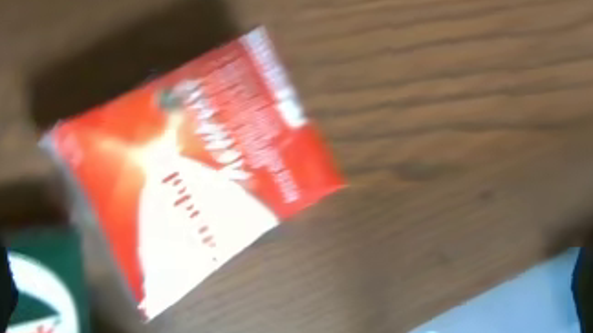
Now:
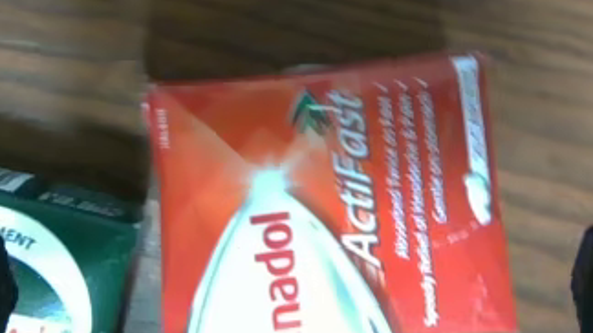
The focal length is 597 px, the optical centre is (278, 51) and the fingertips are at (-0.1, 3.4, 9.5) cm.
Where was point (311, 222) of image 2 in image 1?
[196, 170]
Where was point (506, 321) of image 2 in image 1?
[337, 179]
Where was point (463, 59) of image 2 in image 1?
[253, 31]
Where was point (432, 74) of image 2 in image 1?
[236, 47]
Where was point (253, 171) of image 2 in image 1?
[146, 152]
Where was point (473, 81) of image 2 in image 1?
[264, 41]
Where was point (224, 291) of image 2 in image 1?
[158, 237]
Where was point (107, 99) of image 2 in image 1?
[9, 159]
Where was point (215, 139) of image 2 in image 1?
[114, 142]
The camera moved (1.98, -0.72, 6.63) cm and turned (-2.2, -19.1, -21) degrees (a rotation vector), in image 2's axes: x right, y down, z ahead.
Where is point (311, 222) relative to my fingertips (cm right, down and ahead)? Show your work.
Same point in image 1: (196, 170)
Lens distortion: small
Without the rotation = (196, 170) rotated by (2.2, 19.1, 21) degrees = (359, 146)
Parallax in y = 146 - 222 = -76 px
Pixels from centre = 146 - 51 = 95 px
Depth = (focal length · move down - pixels from centre · move ahead) / parallax = (597 · (-0.72) - 95 · 6.63) / (-76) = (-429.84 - 629.85) / (-76) = -1059.69 / (-76) = 13.9 cm
Right of the camera = (x - centre x) · depth / focal length = (311 - 278) · 13.9 / 597 = 0.8 cm
Down from the camera = (y - centre y) · depth / focal length = (222 - 51) · 13.9 / 597 = 4.0 cm
Offset = (right, down, depth) - fingertips = (0.8, 4.0, 13.9) - (-0.1, 3.4, 9.5) = (0.9, 0.6, 4.4) cm
Between the fingers? no
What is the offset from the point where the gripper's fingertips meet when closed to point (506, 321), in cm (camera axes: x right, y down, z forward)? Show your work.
Same point in image 1: (337, 179)
Lens distortion: small
Without the rotation = (337, 179) rotated by (2.2, 19.1, 21) degrees = (495, 216)
Parallax in y = 216 - 321 = -105 px
Pixels from centre = 216 - 51 = 165 px
Depth = (focal length · move down - pixels from centre · move ahead) / parallax = (597 · (-0.72) - 165 · 6.63) / (-105) = (-429.84 - 1093.95) / (-105) = -1523.79 / (-105) = 14.5 cm
Right of the camera = (x - centre x) · depth / focal length = (506 - 278) · 14.5 / 597 = 5.5 cm
Down from the camera = (y - centre y) · depth / focal length = (321 - 51) · 14.5 / 597 = 6.6 cm
Offset = (right, down, depth) - fingertips = (5.5, 6.6, 14.5) - (-0.1, 3.4, 9.5) = (5.6, 3.2, 5.0) cm
Between the fingers? no
